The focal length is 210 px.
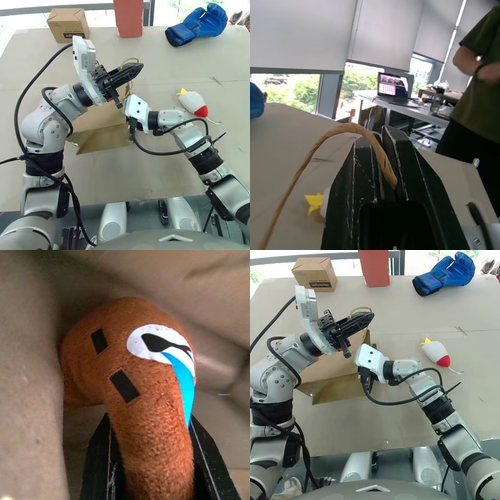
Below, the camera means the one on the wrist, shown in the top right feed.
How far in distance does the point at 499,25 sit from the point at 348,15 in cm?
79.7

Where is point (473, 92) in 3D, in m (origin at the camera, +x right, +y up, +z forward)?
(0.426, 0.139, 0.923)

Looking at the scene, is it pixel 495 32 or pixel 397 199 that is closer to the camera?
pixel 397 199

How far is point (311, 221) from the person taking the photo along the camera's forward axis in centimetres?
27.7

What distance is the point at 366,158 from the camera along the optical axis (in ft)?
0.232

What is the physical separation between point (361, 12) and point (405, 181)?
1503mm

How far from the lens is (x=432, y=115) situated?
1.261 meters

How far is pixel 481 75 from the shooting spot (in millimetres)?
885

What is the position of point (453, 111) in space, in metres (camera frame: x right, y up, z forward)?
(0.359, 0.063, 0.983)

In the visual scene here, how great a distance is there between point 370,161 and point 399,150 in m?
0.011

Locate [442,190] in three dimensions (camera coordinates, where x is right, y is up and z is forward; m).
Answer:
(0.020, -0.020, 0.064)

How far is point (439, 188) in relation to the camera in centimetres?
6.4

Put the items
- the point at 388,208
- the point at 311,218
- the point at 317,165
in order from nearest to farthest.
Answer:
the point at 388,208
the point at 311,218
the point at 317,165

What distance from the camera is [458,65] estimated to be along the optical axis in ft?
3.068

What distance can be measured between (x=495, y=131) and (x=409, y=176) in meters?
0.978

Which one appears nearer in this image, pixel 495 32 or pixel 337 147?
pixel 337 147

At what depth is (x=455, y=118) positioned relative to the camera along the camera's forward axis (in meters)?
0.963

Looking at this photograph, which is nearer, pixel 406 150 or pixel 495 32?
pixel 406 150

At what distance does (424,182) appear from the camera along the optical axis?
0.063 metres

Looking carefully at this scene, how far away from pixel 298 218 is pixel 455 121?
0.849m

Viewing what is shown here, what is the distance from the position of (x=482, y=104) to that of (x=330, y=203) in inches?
38.43

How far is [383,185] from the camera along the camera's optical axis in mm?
62

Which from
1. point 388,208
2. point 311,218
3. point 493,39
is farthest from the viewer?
point 493,39
